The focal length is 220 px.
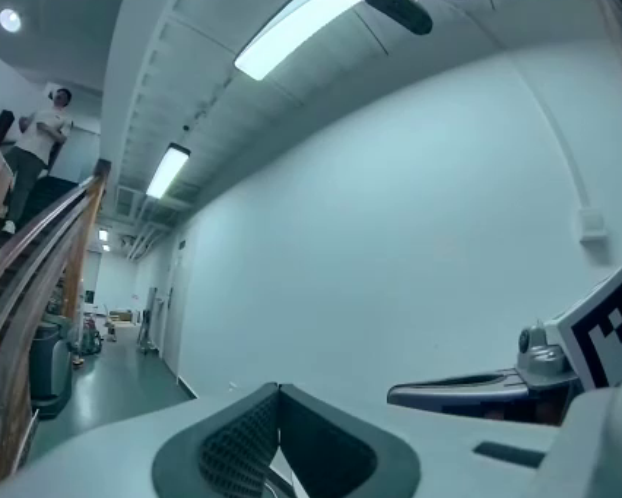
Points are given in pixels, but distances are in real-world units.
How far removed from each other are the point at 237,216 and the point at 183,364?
1.679 m

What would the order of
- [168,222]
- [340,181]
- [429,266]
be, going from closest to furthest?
[429,266] → [340,181] → [168,222]

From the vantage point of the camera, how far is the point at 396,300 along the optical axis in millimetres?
810

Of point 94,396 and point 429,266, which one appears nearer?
point 429,266

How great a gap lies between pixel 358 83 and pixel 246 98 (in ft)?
2.800

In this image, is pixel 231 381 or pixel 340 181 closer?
pixel 340 181

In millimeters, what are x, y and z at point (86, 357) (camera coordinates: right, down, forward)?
(-2822, 1309, 1719)

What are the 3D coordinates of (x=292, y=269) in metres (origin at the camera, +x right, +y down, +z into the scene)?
(-0.100, 0.113, 1.217)

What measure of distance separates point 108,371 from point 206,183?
2.625 meters

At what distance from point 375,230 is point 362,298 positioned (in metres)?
0.297

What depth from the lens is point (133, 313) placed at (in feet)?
10.757

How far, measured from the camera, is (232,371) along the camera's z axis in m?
1.320

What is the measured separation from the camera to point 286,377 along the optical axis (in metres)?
1.024

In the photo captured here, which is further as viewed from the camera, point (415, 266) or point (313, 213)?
point (313, 213)

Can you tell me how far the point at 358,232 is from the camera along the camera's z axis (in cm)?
100.9

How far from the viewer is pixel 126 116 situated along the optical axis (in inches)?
50.70

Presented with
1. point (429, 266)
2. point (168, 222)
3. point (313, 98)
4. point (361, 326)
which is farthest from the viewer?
point (168, 222)

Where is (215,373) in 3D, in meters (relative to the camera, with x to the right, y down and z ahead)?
(-0.742, 0.982, 1.462)

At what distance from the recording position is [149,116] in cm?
155.3

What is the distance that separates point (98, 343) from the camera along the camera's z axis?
210.6 centimetres

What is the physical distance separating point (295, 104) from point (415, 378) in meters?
1.918

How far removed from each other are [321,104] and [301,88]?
23.0 cm

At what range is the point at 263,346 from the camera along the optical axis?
3.938 feet
